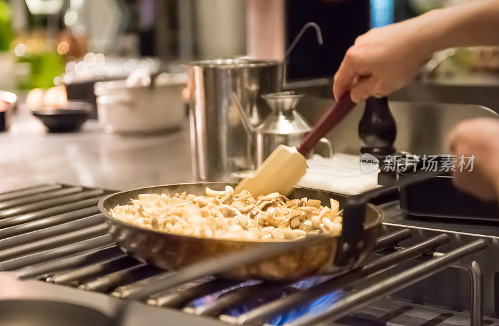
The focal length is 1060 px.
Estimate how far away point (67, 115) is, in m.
2.213
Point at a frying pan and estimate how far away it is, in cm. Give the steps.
Pixel: (216, 247)
Edge pixels: (111, 232), (370, 250)
Apparent span = sqrt((370 - 111)**2 + (250 - 232)**2) = 260 px
Actual span ~ 25.4 cm
Distance from the camera = focal length * actual span / apparent span = 1060 * 25.4 / 260 = 103.6 cm
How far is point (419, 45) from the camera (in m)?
1.224
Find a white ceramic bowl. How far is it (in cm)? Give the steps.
Pixel: (140, 106)
Edge pixels: (97, 107), (183, 105)
Apparent span = sqrt((183 - 97)**2 + (107 - 105)**2) = 86 px
Actual span ~ 16.7 cm
Distance from the camera = focal length * actual span / apparent span = 1060 * 16.7 / 86 = 205.8 cm
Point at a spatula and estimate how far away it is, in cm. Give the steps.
Pixel: (292, 156)
Edge pixels: (252, 195), (351, 100)
Apparent span = sqrt((351 - 252)**2 + (195 - 100)**2) = 137 px
Actual span ~ 16.2 cm
Distance from the camera = focal length * actual span / apparent span = 1060 * 16.2 / 137 = 125.3 cm
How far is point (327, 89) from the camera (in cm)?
188.7
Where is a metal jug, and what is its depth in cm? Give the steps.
Pixel: (277, 125)
Edge pixels: (246, 133), (304, 119)
Apparent span = sqrt((304 - 246)**2 + (133 - 119)**2) = 60 px
Actual span ~ 8.4 cm
Distance from the camera = focal length * actual span / apparent span = 1060 * 8.4 / 60 = 148.4 cm
